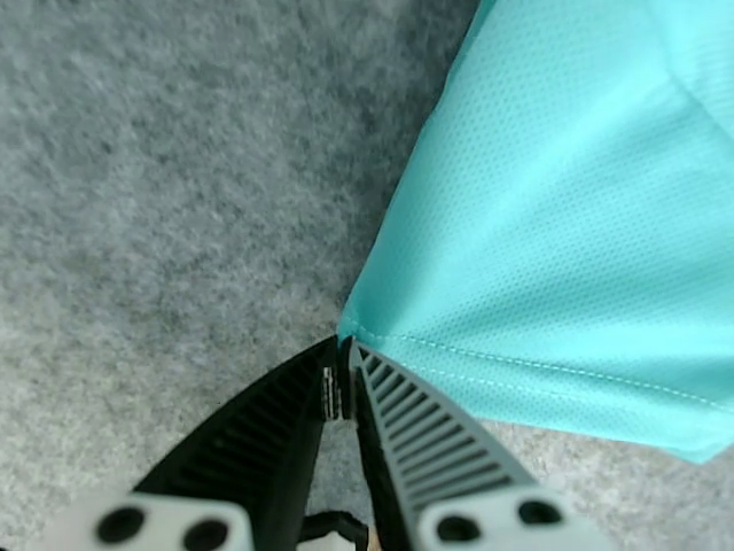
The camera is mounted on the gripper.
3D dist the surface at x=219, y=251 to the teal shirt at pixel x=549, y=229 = 8.1 cm
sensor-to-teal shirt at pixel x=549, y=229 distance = 12.5 cm
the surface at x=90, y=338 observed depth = 14.1 cm
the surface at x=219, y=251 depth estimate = 13.2 cm
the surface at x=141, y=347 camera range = 14.2 cm
